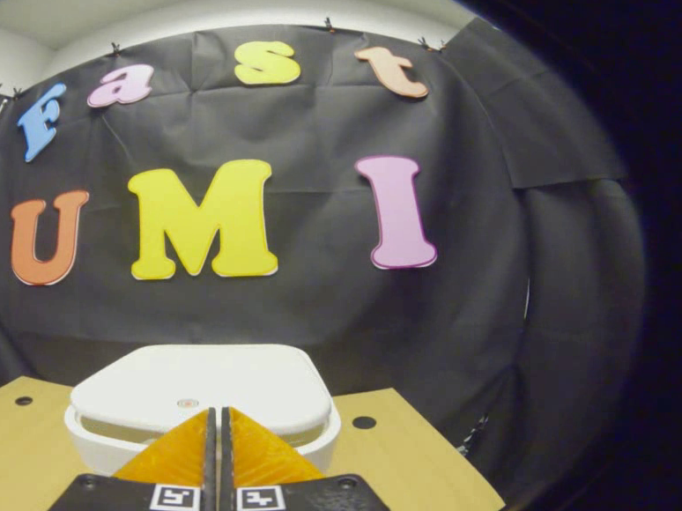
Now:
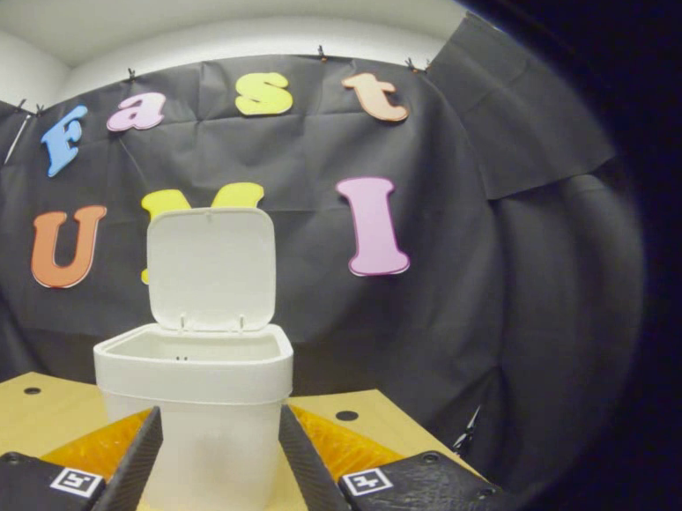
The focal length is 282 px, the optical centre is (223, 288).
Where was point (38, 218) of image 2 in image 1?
[15, 208]
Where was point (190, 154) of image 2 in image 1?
[183, 129]
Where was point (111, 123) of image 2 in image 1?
[92, 99]
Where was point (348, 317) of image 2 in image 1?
[368, 315]
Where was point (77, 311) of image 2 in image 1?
[63, 311]
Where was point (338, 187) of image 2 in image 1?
[358, 165]
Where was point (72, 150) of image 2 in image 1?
[50, 131]
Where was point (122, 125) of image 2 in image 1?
[104, 100]
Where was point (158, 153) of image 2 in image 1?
[145, 129]
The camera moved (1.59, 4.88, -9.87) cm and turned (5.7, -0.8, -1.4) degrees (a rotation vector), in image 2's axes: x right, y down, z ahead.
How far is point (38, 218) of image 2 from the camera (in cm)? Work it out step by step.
Match in image 1: (15, 208)
Lens distortion: too large to triangulate
Depth ≈ 81.4 cm
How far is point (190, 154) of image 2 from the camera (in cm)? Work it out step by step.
Match in image 1: (183, 129)
Lens distortion: too large to triangulate
Depth ≈ 74.8 cm
